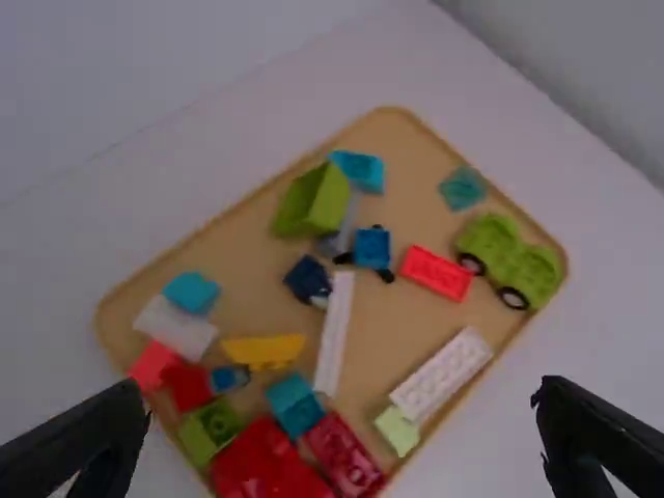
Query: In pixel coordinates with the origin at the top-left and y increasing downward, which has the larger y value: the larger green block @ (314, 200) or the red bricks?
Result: The red bricks.
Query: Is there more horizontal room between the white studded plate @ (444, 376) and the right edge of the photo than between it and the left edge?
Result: No.
